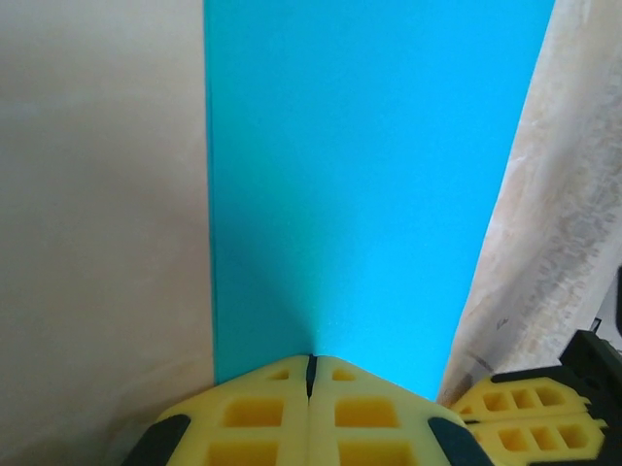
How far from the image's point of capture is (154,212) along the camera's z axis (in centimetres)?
5.1

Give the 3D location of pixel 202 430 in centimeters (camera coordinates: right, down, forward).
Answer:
(-1.6, 3.1, 6.0)

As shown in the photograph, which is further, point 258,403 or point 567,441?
point 567,441

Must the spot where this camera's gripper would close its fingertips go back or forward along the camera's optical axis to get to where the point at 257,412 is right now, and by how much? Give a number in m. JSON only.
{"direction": "back", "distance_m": 0.021}

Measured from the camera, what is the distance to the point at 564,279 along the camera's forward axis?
0.251 metres

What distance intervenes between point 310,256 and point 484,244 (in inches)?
3.23

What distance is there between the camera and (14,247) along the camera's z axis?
4.1cm

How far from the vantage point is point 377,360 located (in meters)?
0.112

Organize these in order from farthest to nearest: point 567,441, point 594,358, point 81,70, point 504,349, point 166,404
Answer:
1. point 504,349
2. point 594,358
3. point 567,441
4. point 166,404
5. point 81,70

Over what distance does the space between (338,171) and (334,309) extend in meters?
0.034

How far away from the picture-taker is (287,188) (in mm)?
67

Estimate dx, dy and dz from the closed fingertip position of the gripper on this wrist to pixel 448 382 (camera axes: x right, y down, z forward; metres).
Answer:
(0.063, 0.030, 0.073)

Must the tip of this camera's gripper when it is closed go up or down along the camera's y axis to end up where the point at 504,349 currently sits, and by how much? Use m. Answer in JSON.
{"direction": "down", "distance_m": 0.029}

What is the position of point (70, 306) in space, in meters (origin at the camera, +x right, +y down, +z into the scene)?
(-0.030, 0.009, 0.048)

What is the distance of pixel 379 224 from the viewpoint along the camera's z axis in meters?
0.089

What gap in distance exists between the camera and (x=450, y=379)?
0.548 feet

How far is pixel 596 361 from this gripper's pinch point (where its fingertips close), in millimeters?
175

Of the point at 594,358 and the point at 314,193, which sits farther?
the point at 594,358

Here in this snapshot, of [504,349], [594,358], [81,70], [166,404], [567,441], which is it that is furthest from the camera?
[504,349]

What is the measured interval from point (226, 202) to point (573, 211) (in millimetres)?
207

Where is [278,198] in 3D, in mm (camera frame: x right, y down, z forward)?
(-5, -7, 67)

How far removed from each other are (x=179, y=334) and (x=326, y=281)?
3.4 cm

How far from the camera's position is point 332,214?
7.7 cm

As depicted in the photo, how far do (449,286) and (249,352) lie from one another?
78mm

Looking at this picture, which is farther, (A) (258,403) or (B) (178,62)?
(A) (258,403)

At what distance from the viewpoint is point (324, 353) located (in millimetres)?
94

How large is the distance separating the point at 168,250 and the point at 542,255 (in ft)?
0.639
